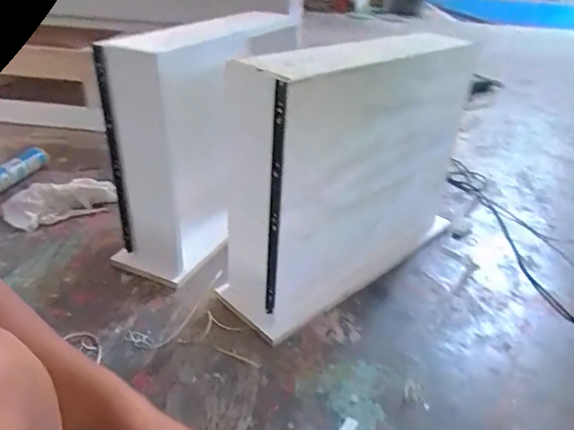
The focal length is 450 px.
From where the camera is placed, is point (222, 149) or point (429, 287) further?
point (429, 287)

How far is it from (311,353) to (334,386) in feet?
0.259

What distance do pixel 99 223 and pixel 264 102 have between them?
2.437ft

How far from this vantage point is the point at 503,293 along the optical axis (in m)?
1.022

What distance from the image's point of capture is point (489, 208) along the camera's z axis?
1.424 m

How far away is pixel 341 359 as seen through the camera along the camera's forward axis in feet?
2.782

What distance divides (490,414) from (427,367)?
12.8 cm

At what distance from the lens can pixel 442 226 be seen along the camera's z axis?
4.138 feet

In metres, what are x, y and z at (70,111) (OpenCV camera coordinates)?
(-0.831, -0.398, 1.743)

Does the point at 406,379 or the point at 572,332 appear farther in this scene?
the point at 572,332

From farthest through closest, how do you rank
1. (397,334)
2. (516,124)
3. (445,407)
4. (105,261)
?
(516,124), (105,261), (397,334), (445,407)

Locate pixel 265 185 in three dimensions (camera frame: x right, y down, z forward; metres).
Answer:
(-0.036, -0.051, 0.777)

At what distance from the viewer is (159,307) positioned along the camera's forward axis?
0.965m

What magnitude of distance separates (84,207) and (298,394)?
32.36 inches

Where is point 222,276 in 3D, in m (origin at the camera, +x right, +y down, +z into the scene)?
(-0.144, 0.137, 1.011)

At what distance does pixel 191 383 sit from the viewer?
2.608ft

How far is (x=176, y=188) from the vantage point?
2.969ft

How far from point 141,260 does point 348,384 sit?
522 millimetres

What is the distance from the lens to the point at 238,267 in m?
0.947

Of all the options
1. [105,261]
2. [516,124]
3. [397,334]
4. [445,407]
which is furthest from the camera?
[516,124]

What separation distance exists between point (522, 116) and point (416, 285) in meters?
1.589

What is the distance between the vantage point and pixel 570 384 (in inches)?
31.60

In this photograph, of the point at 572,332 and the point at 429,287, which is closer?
the point at 572,332
